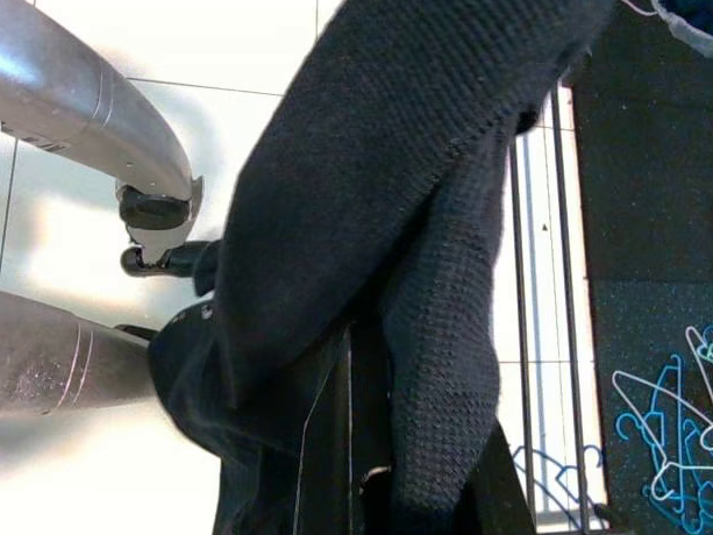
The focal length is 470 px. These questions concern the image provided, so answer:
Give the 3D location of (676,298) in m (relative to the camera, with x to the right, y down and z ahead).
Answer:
(0.708, 0.068, 1.048)

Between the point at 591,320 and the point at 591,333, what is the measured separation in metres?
0.027

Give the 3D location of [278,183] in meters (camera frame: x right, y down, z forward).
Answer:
(-0.014, -0.016, 0.087)

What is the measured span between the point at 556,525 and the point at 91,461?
0.828 meters

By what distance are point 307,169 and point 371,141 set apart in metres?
0.015

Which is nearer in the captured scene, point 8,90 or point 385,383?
point 385,383

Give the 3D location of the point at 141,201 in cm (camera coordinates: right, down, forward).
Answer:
(-23.5, -7.2, 50.9)

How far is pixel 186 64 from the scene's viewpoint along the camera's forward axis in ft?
2.959

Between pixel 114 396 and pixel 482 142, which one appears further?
pixel 114 396

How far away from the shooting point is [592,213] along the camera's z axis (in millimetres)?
1035

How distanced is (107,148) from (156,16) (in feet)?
2.177

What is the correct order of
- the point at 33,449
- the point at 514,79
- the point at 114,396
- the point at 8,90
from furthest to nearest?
the point at 33,449 → the point at 114,396 → the point at 8,90 → the point at 514,79

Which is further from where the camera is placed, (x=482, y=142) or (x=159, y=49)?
(x=159, y=49)

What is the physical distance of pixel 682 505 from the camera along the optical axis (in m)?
0.974

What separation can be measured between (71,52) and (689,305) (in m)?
1.210

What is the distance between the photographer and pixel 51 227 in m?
0.791

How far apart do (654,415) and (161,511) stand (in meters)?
0.976

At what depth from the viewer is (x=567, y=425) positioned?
94.2cm

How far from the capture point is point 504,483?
6.2 cm

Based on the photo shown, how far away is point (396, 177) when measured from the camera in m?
0.069

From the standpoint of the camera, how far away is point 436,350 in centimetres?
6.3

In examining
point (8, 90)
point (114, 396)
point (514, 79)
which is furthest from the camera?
point (114, 396)

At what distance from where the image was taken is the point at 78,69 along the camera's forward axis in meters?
0.359
